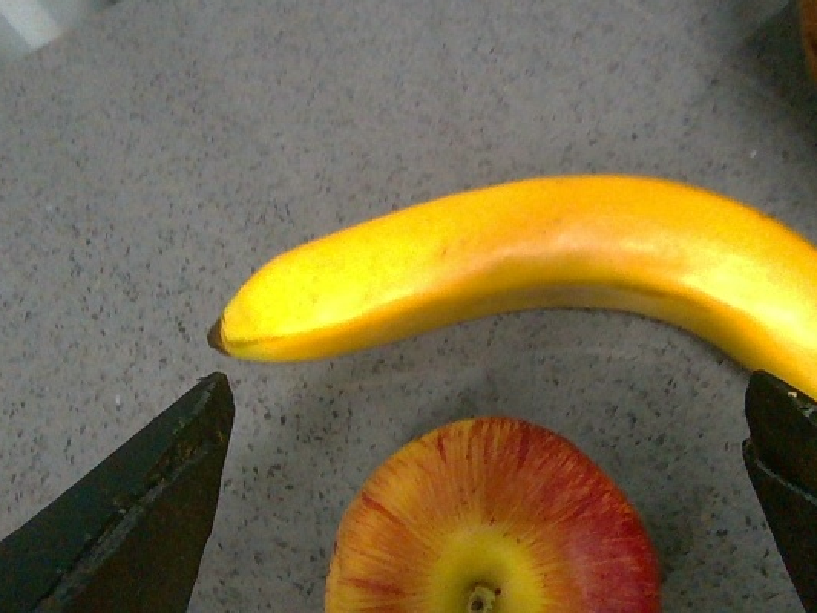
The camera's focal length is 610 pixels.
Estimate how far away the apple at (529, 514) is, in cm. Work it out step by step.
Physical size: about 5.4 cm
Edges: (345, 514), (638, 514)
Size in pixels = 638 - 345 = 293 px
Distance from the camera = focal length * physical size / size in pixels = 610 * 5.4 / 293 = 11.2 cm
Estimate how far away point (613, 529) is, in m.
0.11
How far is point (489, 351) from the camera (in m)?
0.19
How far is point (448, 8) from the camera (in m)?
0.27
